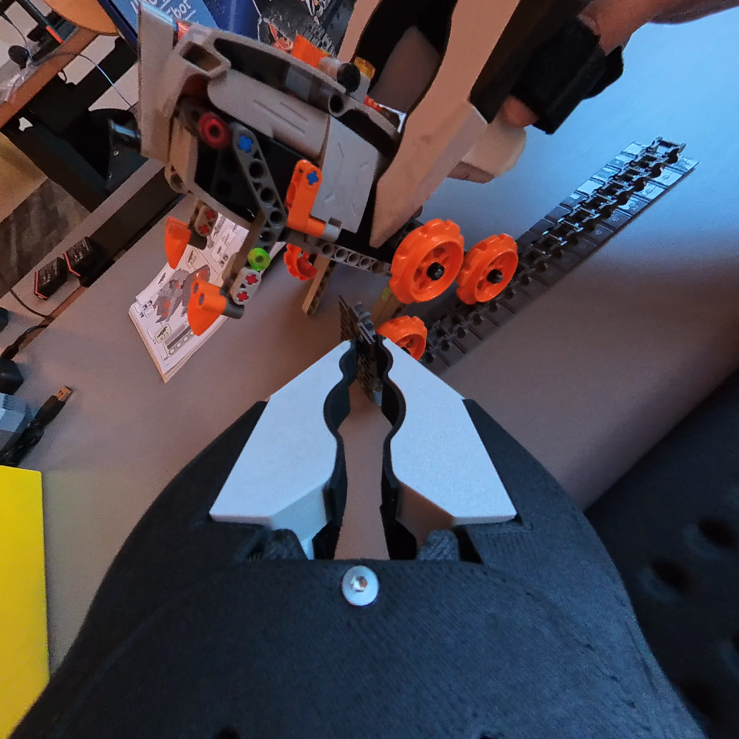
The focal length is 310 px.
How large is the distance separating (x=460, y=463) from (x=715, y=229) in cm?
20.4

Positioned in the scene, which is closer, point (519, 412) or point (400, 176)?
point (400, 176)

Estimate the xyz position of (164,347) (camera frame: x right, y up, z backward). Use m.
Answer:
(-0.190, 0.020, -0.287)

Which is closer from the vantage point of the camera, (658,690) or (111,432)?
(658,690)

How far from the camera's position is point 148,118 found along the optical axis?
0.101 m

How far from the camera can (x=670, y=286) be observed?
0.160 metres

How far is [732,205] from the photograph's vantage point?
0.163 m

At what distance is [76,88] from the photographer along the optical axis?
3.543ft

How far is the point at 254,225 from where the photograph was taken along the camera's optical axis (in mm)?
116

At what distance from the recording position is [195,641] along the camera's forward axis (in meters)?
0.044

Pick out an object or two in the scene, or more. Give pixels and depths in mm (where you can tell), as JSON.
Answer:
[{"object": "black track chain", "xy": [361, 340]}, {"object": "lowest orange wheel", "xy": [403, 336], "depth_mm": 161}]

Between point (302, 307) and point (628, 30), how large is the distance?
8.11 inches

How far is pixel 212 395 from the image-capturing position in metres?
0.246

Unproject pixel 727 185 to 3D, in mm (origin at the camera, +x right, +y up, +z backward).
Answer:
(193, 99, -167)

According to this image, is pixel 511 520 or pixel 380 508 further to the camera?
pixel 380 508

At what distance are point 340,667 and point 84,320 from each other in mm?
470

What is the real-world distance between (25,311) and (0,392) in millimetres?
153

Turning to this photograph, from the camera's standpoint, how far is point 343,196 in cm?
12.3
